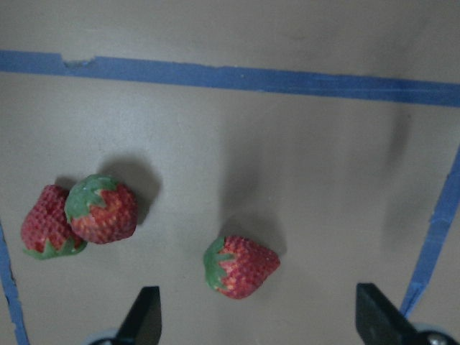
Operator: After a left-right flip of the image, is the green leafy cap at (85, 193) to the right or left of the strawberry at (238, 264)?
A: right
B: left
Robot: A
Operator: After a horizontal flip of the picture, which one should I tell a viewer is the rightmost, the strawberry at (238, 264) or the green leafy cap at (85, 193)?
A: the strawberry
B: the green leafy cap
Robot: B
